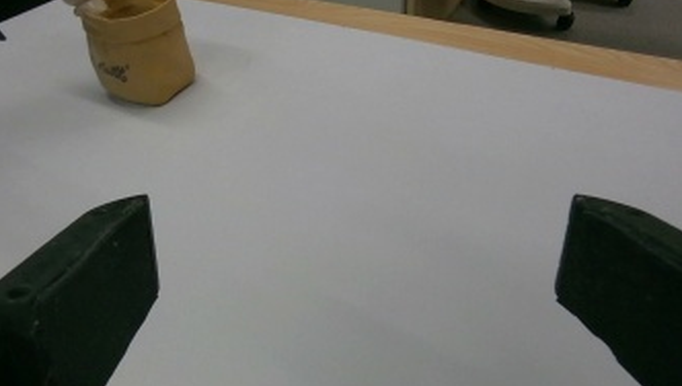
[request] what depth is the point at (140, 261) at
Report lengths in inches. Tell me briefly.
[reply] I'd say 3.2 inches.
[request] Tell me how far into the scene the point at (175, 214) sits, measured from the camera. Report lengths in inches. Tell me briefly.
[reply] Roughly 10.7 inches.
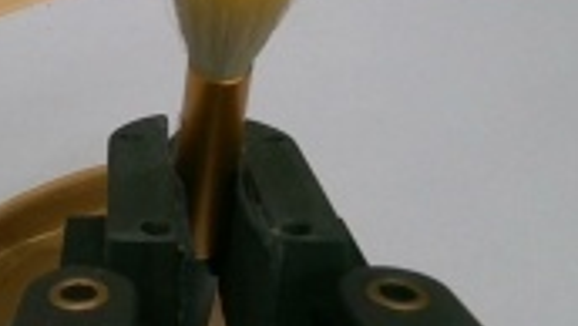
[request] what depth is the point at (283, 38) at
Report lengths in inches. Tell me briefly.
[reply] I'd say 12.1 inches.
[request] Tell me how far into the scene the point at (307, 8) sits, measured from the camera. Report lengths in inches. Tell me briefly.
[reply] Roughly 12.7 inches.
